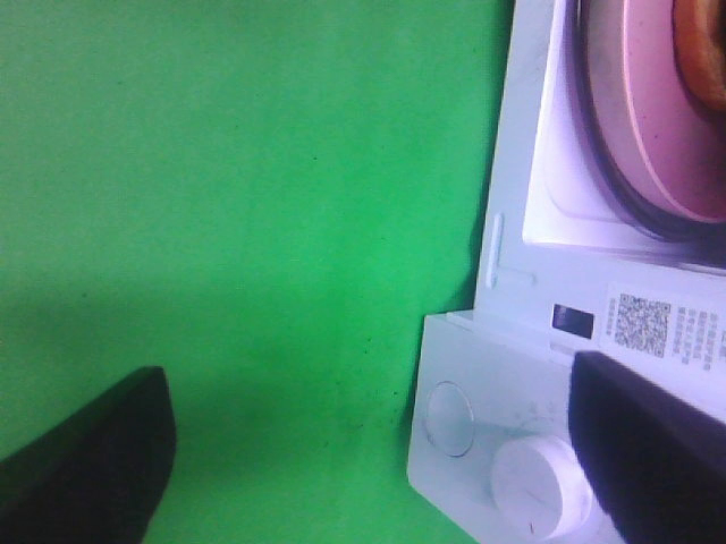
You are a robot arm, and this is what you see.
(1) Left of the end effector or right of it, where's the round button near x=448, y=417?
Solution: right
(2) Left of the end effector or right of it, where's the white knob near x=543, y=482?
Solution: right
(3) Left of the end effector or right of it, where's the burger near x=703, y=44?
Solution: right
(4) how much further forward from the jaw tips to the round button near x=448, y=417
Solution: 132 millimeters
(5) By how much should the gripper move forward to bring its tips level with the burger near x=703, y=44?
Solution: 202 millimeters
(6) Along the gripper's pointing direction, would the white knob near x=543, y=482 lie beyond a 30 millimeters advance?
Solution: yes
